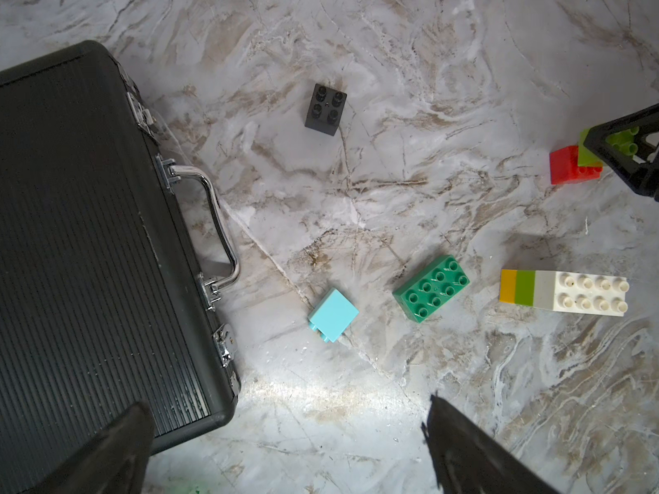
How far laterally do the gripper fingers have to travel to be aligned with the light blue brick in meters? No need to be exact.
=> 0.04 m to the right.
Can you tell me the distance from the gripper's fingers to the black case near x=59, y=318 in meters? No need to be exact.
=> 0.21 m.
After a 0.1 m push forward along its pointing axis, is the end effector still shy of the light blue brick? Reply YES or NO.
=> YES.
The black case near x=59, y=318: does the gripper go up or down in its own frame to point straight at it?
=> Down.
